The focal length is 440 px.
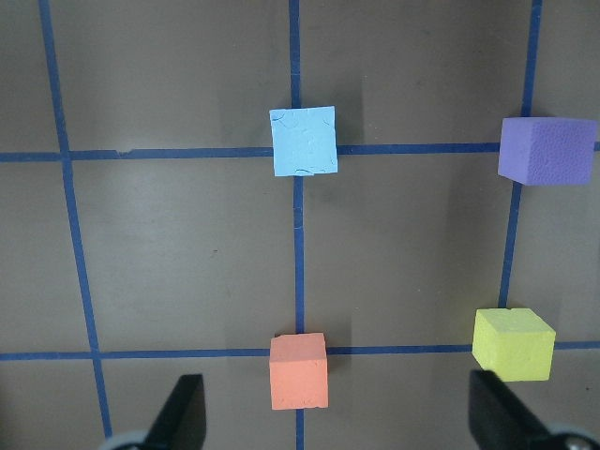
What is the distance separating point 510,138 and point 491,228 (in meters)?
0.102

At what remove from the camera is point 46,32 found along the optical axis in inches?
16.72

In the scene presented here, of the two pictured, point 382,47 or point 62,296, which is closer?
point 382,47

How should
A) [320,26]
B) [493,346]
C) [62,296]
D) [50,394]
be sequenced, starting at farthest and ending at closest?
[50,394] > [62,296] > [493,346] > [320,26]

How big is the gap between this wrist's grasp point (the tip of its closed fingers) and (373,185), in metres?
0.332

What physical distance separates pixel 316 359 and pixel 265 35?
0.333m

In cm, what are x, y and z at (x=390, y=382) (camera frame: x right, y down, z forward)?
(10.8, 19.2, 53.4)

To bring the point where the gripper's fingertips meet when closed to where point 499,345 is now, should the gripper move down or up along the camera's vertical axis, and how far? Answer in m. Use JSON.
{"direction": "down", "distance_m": 0.068}

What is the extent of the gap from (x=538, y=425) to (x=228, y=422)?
0.503 m

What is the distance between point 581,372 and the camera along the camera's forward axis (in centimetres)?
53.3

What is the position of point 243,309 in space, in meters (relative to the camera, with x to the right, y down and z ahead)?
(-0.068, 0.099, 0.507)

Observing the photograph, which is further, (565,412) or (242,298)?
(565,412)

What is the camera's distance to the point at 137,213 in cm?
47.5

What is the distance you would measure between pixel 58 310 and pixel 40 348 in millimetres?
57

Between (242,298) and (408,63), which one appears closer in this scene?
(408,63)

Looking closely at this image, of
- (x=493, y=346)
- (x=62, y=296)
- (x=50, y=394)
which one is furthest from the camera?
(x=50, y=394)

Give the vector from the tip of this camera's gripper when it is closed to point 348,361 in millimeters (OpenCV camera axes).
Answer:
(44, 107, 366)

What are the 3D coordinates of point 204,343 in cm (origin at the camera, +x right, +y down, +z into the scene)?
(-11.5, 14.1, 51.8)

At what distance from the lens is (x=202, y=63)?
0.434 metres

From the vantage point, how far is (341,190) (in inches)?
18.52

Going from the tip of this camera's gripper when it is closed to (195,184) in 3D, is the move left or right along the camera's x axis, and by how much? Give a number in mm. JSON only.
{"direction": "left", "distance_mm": 126}

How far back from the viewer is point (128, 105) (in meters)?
0.444

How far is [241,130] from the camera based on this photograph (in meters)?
0.452

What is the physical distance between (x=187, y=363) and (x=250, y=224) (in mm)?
191

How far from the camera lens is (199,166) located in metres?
0.462

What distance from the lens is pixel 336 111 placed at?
1.470ft

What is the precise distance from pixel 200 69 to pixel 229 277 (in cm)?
22.4
